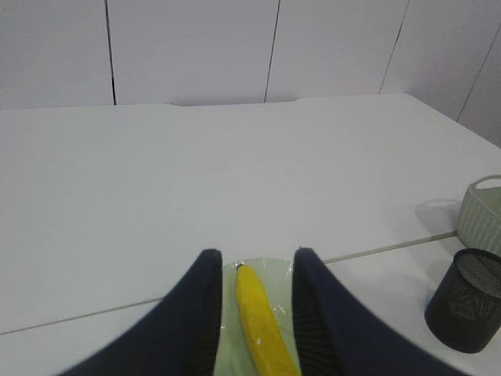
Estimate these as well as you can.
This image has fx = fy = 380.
**left/right + up/down from the gripper axis to the banana @ (272, 358)**
1.8 cm to the right and 25.7 cm down should do it.

**Along the approach direction, how far must the gripper still advance to reach the banana @ (272, 358)?**
21.4 cm.

